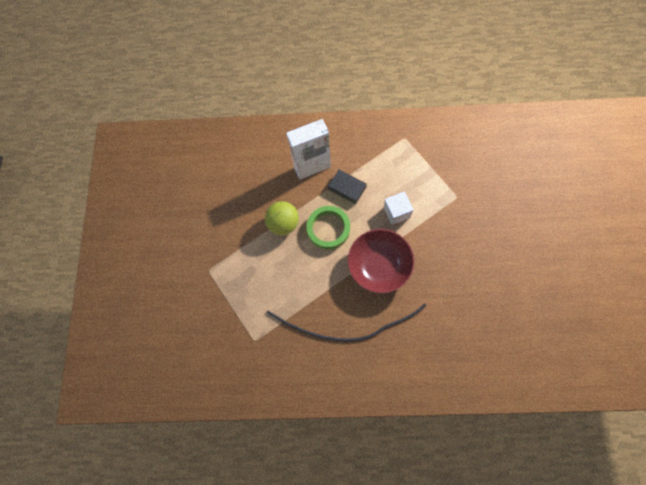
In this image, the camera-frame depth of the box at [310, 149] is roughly 1.08 metres.
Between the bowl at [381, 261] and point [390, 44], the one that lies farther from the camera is point [390, 44].
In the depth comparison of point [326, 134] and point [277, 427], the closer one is point [326, 134].
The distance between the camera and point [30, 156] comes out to 2.30 metres.
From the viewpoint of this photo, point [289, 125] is 1.24 metres away.
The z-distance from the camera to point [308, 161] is 1.13 metres.
